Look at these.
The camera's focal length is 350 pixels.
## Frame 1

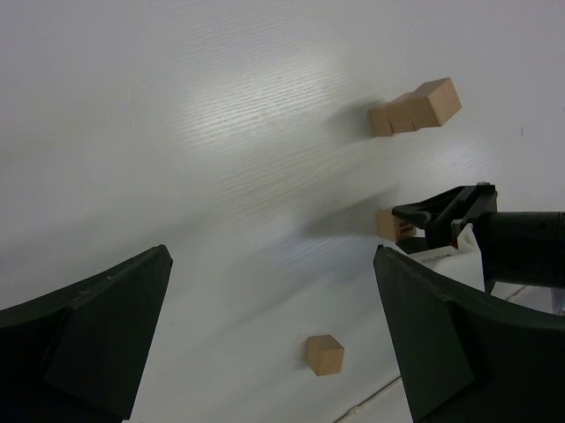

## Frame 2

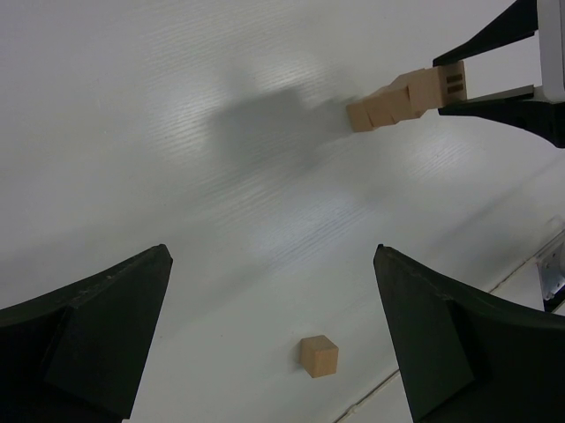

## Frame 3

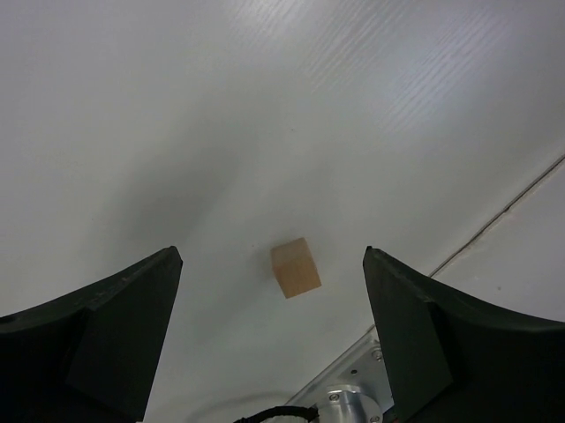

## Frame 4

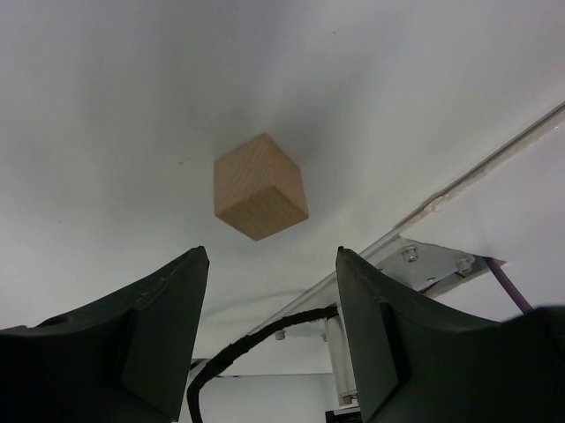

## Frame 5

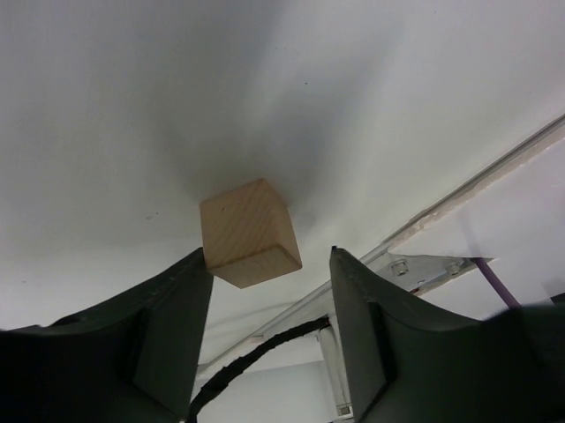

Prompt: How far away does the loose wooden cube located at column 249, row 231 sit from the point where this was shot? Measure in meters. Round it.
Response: Approx. 0.13 m.

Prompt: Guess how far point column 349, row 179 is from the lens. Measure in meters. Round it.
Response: Approx. 0.15 m.

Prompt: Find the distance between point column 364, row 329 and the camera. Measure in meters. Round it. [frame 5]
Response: Approx. 0.09 m.

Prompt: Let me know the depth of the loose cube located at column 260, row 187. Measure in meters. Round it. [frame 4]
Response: Approx. 0.13 m.

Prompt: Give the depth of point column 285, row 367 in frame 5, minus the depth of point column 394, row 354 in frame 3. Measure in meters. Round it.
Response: 0.52 m.

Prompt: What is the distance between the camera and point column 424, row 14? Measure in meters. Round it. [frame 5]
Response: Approx. 0.09 m.

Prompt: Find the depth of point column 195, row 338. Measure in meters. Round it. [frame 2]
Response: Approx. 0.32 m.

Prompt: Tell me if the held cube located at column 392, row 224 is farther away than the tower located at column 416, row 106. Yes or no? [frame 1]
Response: Yes.

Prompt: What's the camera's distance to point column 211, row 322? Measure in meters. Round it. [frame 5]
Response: Approx. 0.29 m.

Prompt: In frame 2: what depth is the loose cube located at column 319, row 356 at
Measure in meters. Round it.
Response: Approx. 0.35 m.

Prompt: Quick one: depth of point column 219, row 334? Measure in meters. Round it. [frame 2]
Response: Approx. 0.33 m.

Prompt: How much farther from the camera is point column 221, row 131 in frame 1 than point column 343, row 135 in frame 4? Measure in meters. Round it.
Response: 0.15 m.

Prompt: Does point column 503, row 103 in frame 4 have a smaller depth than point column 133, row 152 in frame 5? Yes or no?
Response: No.

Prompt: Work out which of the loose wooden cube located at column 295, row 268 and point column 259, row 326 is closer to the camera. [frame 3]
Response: The loose wooden cube located at column 295, row 268.

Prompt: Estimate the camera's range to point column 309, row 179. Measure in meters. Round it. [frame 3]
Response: Approx. 0.26 m.

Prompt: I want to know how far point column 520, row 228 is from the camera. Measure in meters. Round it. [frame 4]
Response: Approx. 0.24 m.

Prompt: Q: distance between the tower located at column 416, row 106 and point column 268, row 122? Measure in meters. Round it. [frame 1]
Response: Approx. 0.13 m.

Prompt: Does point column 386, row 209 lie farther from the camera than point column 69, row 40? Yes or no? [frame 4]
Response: Yes.

